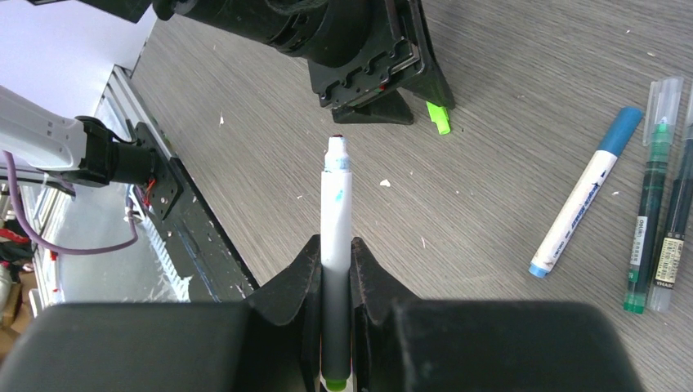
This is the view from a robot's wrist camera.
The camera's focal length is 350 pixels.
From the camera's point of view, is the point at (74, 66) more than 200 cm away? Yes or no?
no

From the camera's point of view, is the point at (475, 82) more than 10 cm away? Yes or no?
yes

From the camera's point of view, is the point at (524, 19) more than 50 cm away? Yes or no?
no

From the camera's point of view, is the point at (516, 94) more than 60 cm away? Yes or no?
no

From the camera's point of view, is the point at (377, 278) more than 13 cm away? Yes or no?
no

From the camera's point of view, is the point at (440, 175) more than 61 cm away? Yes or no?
no

